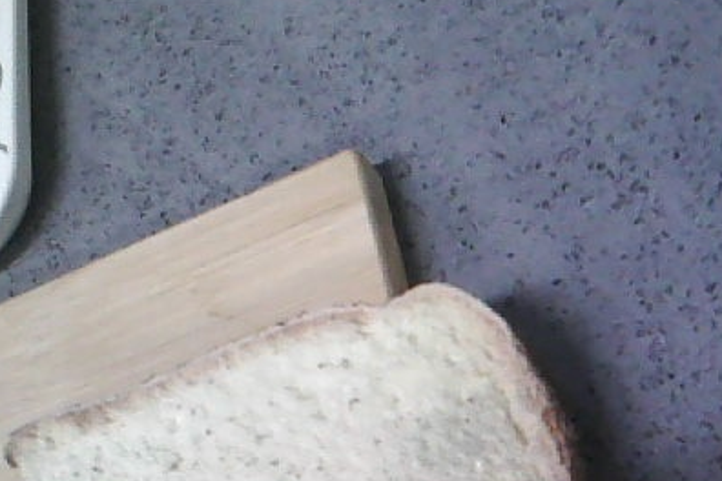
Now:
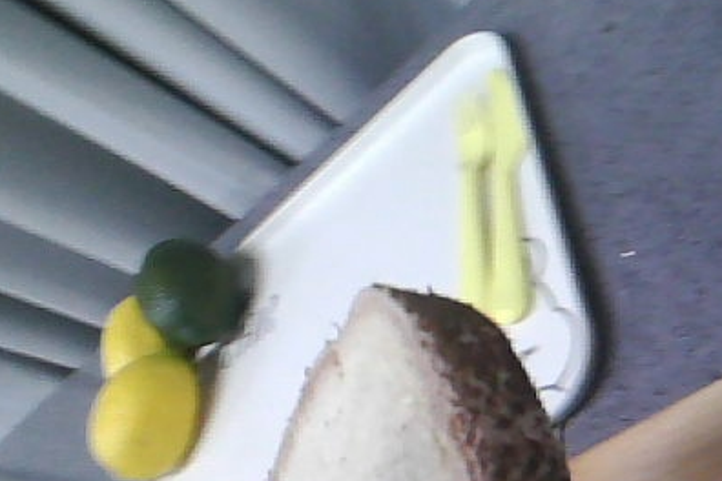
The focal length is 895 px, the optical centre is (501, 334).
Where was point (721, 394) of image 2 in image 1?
[145, 252]
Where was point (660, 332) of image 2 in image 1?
[114, 185]
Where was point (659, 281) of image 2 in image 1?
[127, 125]
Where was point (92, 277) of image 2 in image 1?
out of view
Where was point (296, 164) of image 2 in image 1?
out of view
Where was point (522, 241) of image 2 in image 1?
out of view
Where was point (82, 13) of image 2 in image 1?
out of view
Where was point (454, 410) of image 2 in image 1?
out of view
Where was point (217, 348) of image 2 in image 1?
out of view
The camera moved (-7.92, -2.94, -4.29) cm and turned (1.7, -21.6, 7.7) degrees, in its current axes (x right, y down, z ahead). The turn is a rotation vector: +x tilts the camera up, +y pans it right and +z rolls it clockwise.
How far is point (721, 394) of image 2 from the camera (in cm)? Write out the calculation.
Same point in image 1: (145, 252)
Lens distortion: small
Without the rotation = (145, 252) rotated by (-1.7, 21.6, -7.7) degrees = (494, 307)
Shift in x = 494 - 721 = -227 px
Pixels from centre = 494 - 501 = -7 px
Depth = (focal length * move right - pixels from centre * move ahead) / shift = (895 * (-7.92) - (-7) * (-4.29)) / (-227) = (-7088.4 - 30.03) / (-227) = -7118.43 / (-227) = 31.4 cm
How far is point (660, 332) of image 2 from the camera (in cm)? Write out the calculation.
Same point in image 1: (114, 185)
Lens distortion: small
Without the rotation = (114, 185) rotated by (-1.7, 21.6, -7.7) degrees = (460, 251)
Shift in x = 460 - 660 = -200 px
Pixels from centre = 460 - 501 = -41 px
Depth = (focal length * move right - pixels from centre * move ahead) / shift = (895 * (-7.92) - (-41) * (-4.29)) / (-200) = (-7088.4 - 175.89) / (-200) = -7264.29 / (-200) = 36.3 cm
